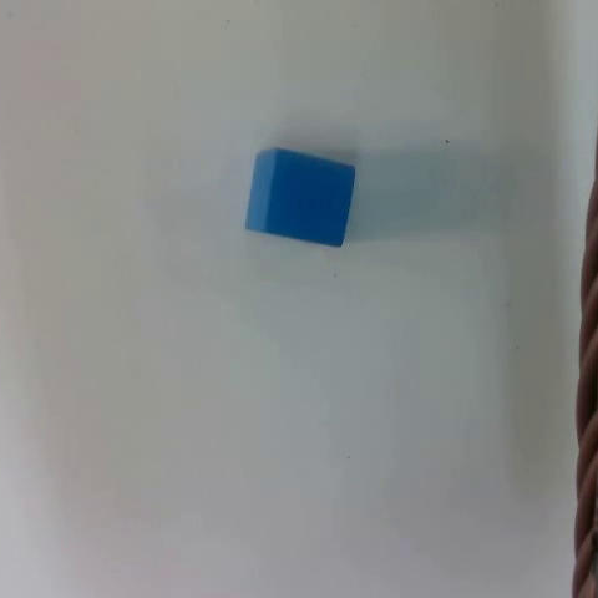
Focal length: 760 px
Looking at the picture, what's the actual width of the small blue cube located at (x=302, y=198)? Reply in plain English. The span of the small blue cube located at (x=302, y=198) from edge to edge is 3.5 cm.
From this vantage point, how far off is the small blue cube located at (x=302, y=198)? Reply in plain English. The camera sees the small blue cube located at (x=302, y=198) at a depth of 26.1 cm.
